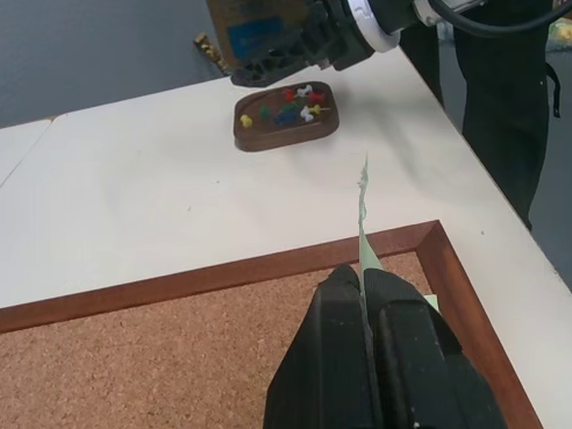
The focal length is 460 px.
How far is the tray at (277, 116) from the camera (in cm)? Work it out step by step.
Physical size ≈ 8.9 cm
Endpoints: (232, 126), (336, 105)
Apparent size = sqrt((336 - 232)^2 + (126 - 105)^2) = 106 px
Depth = focal length * physical size / apparent size = 460 * 8.9 / 106 = 38.6 cm
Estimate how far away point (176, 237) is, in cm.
30.1
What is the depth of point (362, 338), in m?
0.069
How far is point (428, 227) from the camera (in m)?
0.246
